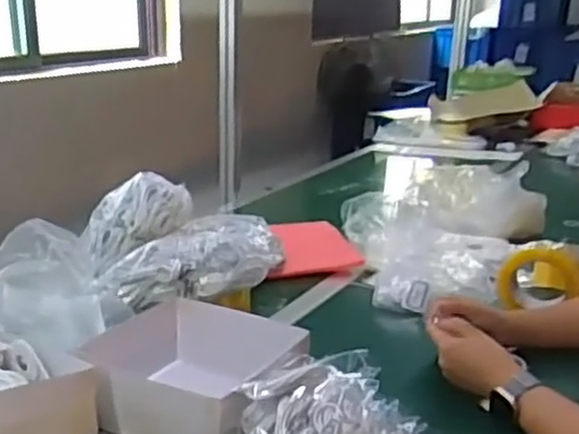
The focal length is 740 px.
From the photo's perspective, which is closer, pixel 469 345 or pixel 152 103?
pixel 469 345

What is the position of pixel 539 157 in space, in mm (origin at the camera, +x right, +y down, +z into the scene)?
(676, -152, 2204)

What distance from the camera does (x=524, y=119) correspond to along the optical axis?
8.813 feet

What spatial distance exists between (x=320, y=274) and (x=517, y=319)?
374 mm

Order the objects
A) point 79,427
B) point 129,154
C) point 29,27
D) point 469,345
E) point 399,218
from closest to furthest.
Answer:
point 79,427
point 469,345
point 399,218
point 29,27
point 129,154

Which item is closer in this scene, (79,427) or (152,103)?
(79,427)

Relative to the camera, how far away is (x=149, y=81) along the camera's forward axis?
9.373ft

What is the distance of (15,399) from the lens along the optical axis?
664 mm

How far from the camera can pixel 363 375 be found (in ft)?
2.608

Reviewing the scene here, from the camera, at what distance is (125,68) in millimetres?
2724

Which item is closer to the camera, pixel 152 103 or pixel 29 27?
pixel 29 27

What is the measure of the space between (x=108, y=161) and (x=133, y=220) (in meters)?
1.618

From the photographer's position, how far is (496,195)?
147.0 cm

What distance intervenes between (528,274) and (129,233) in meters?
0.697

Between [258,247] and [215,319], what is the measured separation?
14.9 cm

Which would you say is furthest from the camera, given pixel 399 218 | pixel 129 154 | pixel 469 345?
pixel 129 154

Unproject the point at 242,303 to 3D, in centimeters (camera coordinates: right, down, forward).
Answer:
(-7.5, 13.5, 114.8)

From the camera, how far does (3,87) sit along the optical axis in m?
2.238

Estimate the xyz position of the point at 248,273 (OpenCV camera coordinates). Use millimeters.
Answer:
(-61, 83, 1084)

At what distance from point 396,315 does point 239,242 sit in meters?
0.301

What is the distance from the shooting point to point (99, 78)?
258.5 centimetres

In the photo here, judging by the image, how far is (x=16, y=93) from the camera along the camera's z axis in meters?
2.292

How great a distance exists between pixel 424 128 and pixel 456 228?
119.0 cm
